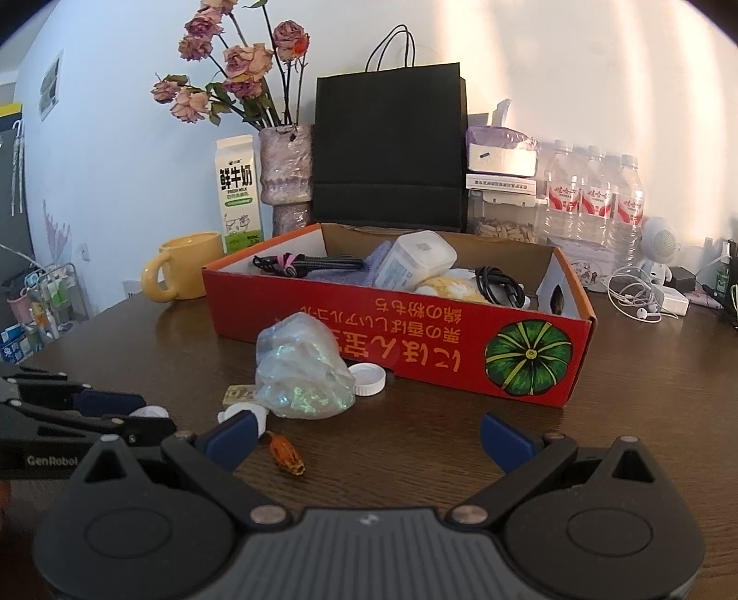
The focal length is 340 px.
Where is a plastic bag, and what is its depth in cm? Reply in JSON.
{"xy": [303, 378], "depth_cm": 19.1}
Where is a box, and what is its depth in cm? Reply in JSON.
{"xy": [485, 349], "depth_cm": 21.9}
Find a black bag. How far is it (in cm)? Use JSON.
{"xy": [388, 142], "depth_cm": 47.9}
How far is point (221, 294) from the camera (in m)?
0.29
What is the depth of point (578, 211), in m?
0.47
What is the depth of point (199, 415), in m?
0.22
